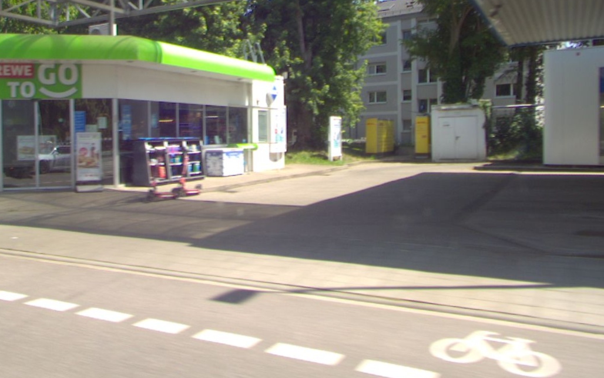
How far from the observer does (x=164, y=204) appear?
13.1 m

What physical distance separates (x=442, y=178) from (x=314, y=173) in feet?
15.5

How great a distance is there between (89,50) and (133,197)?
149 inches

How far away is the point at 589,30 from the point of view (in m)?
20.7

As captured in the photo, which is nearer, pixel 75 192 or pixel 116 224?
pixel 116 224

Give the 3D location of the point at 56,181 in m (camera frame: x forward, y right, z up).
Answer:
(14.85, -6.65, 0.16)

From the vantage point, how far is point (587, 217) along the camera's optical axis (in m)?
11.3

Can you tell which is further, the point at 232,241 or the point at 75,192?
the point at 75,192

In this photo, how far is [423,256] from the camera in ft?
25.9

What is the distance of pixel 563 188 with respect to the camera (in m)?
17.6

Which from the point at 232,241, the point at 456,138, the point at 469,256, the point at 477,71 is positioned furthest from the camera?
the point at 477,71

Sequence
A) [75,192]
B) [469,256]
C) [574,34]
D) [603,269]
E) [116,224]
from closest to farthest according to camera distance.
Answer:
[603,269] → [469,256] → [116,224] → [75,192] → [574,34]

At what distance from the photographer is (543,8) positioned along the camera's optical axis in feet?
54.9

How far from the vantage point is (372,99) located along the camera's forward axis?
59.9 m

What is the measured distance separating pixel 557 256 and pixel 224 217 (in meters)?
5.63

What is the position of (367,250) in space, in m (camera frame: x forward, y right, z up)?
(8.24, 0.86, -0.79)

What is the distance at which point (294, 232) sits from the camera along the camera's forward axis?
9391 mm

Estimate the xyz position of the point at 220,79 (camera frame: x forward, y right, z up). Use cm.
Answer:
(2019, -293, 374)

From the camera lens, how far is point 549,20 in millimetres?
18399

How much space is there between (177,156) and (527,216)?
9873 mm

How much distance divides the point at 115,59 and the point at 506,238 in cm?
984

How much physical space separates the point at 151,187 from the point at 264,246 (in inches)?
323

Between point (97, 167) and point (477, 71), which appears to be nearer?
point (97, 167)
